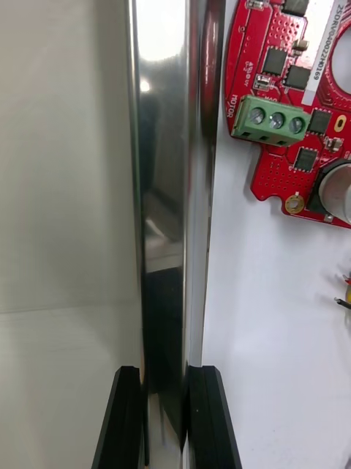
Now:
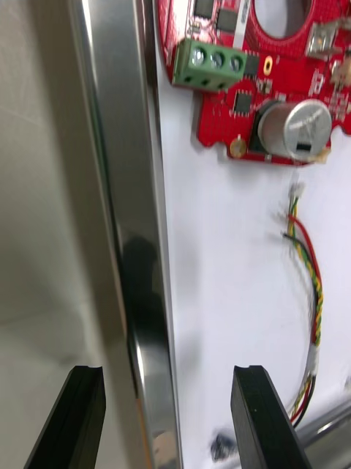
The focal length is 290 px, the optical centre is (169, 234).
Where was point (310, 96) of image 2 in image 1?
out of view
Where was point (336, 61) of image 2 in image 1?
out of view
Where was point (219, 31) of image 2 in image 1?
moved
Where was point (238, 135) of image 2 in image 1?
moved
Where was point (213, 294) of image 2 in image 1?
out of view
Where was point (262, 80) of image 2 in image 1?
moved
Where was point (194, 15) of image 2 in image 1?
moved
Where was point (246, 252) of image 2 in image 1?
out of view
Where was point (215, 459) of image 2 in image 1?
out of view
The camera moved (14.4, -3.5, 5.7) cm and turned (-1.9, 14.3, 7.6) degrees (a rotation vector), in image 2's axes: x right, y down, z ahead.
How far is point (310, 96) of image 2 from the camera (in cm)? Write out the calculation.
Same point in image 1: out of view, so can't triangulate
Depth ≈ 9.5 cm
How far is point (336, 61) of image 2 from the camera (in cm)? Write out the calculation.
Same point in image 1: out of view, so can't triangulate
Depth ≈ 9.2 cm
